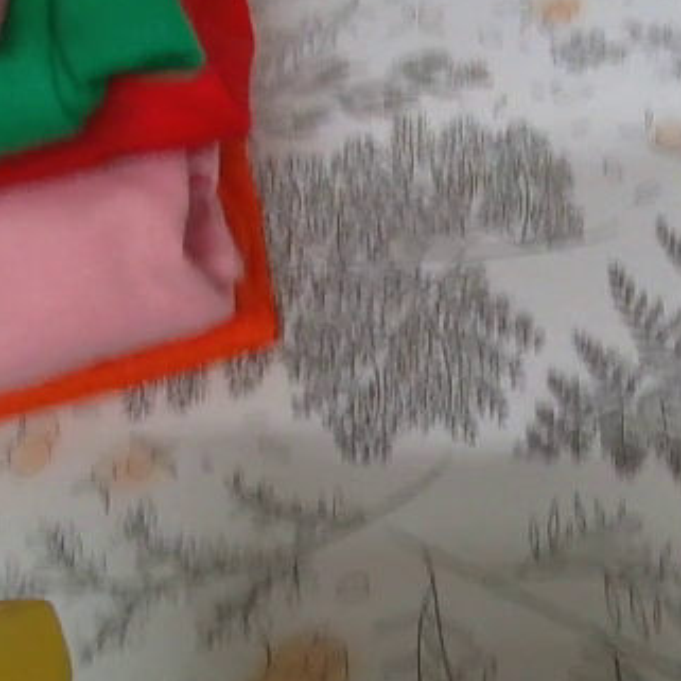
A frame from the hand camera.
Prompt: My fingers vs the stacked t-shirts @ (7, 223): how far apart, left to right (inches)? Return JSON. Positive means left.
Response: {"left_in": 3.8}

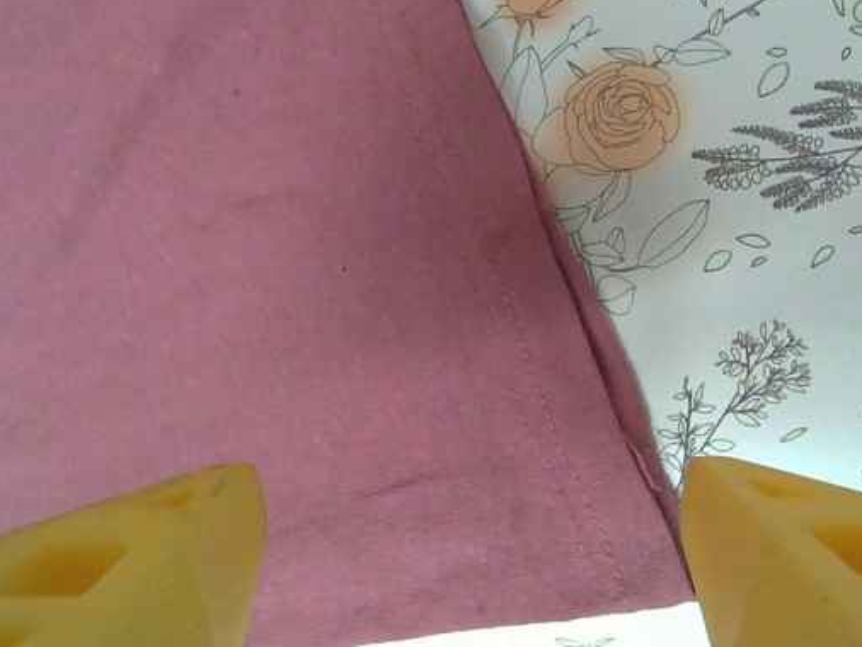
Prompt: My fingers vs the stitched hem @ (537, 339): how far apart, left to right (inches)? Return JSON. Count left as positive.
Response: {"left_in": -0.6}

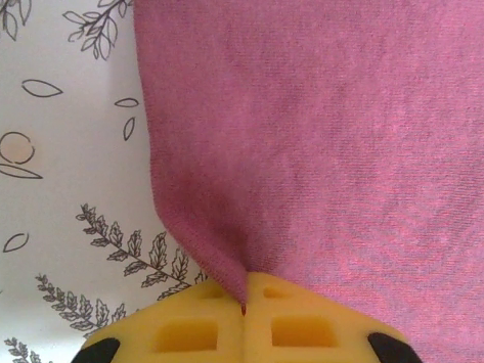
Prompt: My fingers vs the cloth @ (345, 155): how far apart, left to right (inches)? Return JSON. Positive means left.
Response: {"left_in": -0.9}

